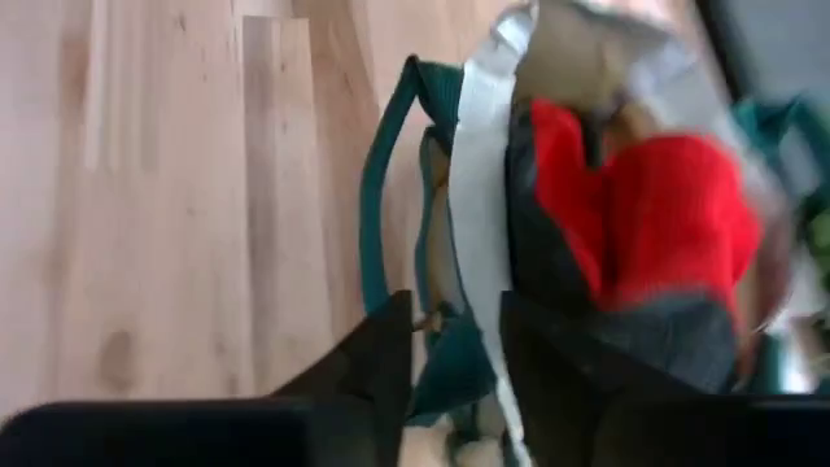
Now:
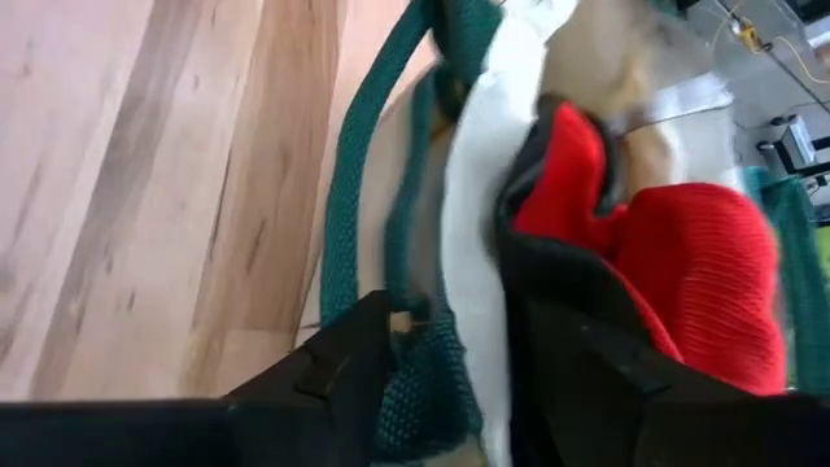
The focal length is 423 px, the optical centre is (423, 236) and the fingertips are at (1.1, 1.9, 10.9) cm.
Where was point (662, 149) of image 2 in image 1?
[646, 113]
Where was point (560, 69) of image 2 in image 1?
[547, 74]
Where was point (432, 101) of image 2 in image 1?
[435, 153]
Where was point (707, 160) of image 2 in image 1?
[694, 111]
